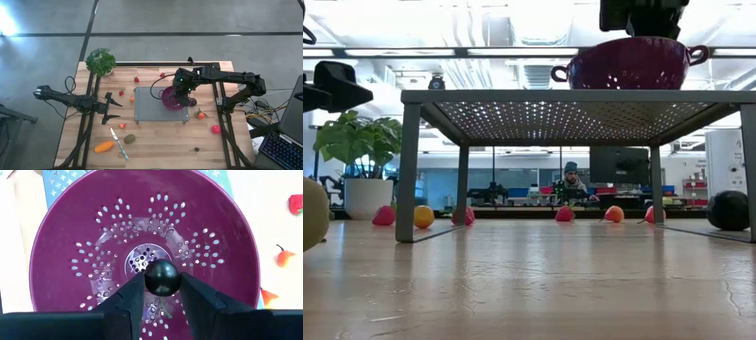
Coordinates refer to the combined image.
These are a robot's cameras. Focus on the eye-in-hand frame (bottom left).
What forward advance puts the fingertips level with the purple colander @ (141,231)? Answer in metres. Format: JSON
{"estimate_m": 0.056}
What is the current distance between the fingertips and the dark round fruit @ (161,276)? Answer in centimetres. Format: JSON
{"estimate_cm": 1.2}
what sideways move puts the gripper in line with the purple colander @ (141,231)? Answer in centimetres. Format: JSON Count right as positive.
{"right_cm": -2.0}
